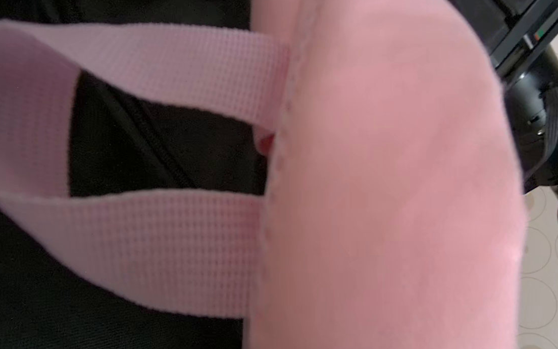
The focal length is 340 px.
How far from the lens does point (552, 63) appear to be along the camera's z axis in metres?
0.194

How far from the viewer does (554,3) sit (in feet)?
0.576

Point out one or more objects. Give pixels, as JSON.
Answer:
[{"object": "pink fabric", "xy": [368, 232]}]

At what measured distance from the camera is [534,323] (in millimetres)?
638

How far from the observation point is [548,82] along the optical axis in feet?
0.648
